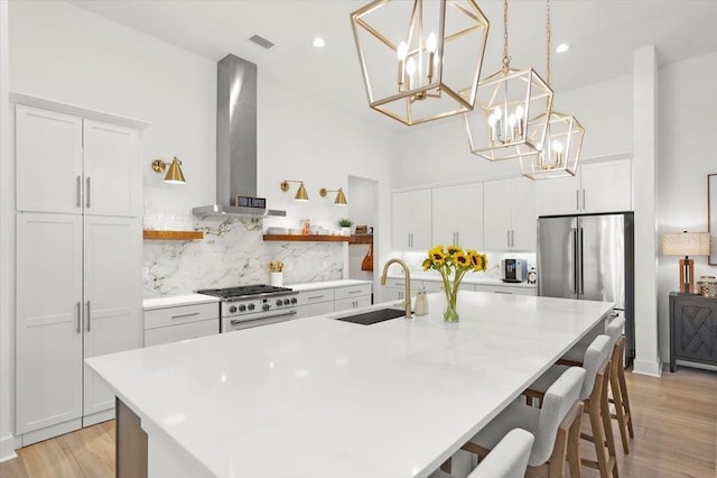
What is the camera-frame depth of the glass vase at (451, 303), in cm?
249.8
